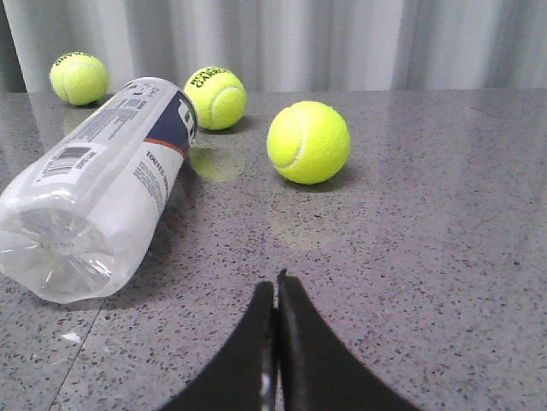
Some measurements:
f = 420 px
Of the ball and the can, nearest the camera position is the can.
